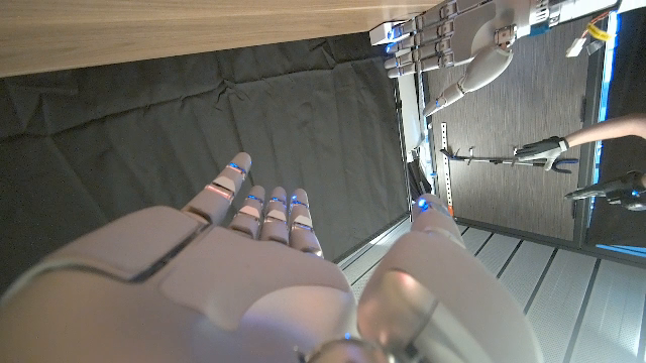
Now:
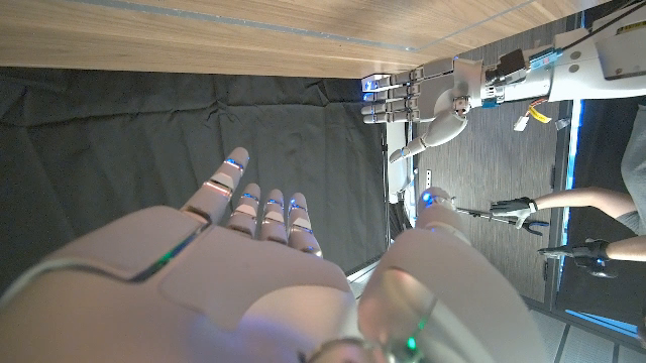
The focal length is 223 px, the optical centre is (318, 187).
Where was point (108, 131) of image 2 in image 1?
[125, 128]
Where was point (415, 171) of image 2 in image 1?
[429, 126]
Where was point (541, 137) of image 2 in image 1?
[570, 67]
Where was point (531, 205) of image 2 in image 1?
[562, 143]
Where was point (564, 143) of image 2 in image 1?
[597, 69]
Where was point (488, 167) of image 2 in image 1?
[508, 110]
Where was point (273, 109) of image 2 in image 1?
[280, 80]
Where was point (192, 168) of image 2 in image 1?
[210, 154]
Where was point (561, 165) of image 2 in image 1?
[593, 95]
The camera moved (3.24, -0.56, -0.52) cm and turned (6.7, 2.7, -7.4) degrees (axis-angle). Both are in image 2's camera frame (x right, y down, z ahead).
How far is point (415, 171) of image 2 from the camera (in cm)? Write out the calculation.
Same point in image 1: (429, 126)
Lens distortion: small
Without the rotation = (429, 126) rotated by (-6.7, -2.7, 7.4) degrees = (419, 168)
Shift in x = 419 − 415 = 4 px, too small to triangulate
Estimated depth ≈ 224.0 cm
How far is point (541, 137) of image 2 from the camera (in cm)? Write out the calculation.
Same point in image 1: (570, 67)
Lens distortion: small, but non-square pixels can throw off triangulation
Estimated depth ≈ 149.6 cm
